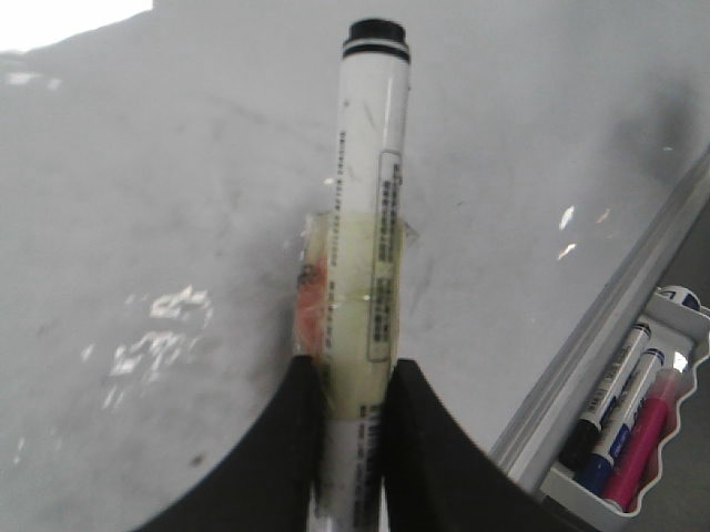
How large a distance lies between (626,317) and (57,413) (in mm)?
218

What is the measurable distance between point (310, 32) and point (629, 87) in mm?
212

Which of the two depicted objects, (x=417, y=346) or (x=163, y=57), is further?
(x=417, y=346)

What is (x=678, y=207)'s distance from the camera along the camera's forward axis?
0.30 m

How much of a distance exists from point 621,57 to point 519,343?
19.9cm

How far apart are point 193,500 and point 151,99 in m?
0.11

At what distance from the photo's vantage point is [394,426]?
97 mm

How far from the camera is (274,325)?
14.8cm

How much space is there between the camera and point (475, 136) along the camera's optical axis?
217 millimetres

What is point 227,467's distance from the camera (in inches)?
2.92

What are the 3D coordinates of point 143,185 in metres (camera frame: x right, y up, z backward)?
(-0.053, 0.014, -0.136)

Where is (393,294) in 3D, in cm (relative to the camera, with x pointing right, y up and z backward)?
(0.7, -1.0, -10.3)

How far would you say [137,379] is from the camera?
12.5 cm

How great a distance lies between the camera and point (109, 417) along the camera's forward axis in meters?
0.12

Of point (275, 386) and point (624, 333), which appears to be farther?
point (624, 333)

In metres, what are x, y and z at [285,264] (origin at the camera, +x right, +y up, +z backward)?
(-0.020, -0.006, -0.154)

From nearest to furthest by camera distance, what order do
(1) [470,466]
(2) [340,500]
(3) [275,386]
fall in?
1. (1) [470,466]
2. (2) [340,500]
3. (3) [275,386]

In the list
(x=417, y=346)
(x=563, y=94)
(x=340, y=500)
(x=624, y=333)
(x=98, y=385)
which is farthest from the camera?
(x=563, y=94)

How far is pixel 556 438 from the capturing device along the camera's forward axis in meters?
0.19

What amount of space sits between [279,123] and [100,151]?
0.170ft

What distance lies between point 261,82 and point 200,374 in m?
0.09

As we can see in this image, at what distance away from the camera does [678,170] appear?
12.59 inches
